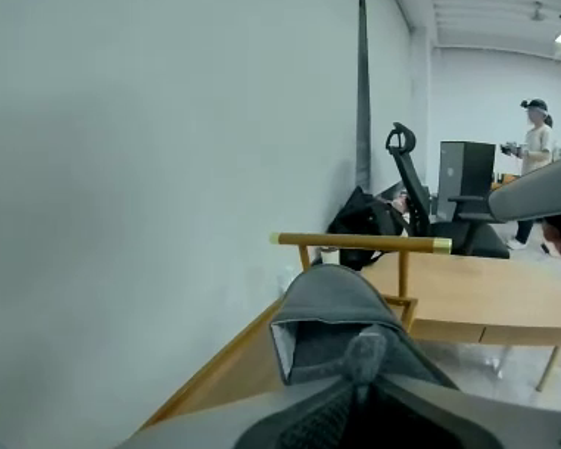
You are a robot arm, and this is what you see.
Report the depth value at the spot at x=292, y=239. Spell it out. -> Fifty-two centimetres
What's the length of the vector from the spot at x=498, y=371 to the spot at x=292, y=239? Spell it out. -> One hundred fifteen centimetres
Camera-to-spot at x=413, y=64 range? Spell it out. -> Two hundred twenty-nine centimetres
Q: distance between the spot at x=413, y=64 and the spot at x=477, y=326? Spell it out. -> Three hundred twenty-two centimetres
